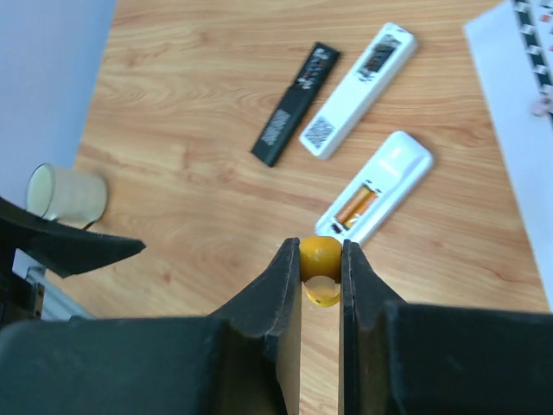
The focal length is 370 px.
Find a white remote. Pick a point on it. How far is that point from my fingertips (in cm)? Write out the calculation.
Where the fingertips would meet: pixel (304, 250), depth ≈ 14.9 cm
White remote: pixel (392, 47), depth ≈ 35.7 cm
Forward = object depth − fingertip depth = 35.7 − 14.9 = 20.8 cm
Right of the fingertips ≈ 7.7 cm
Down from the fingertips ≈ -17.1 cm
Total distance = √(forward² + right² + down²) = √(20.8² + 7.7² + (-17.1)²) = 28.0 cm
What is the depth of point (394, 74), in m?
0.368
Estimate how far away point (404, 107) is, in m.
0.364
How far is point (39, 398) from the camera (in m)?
0.031
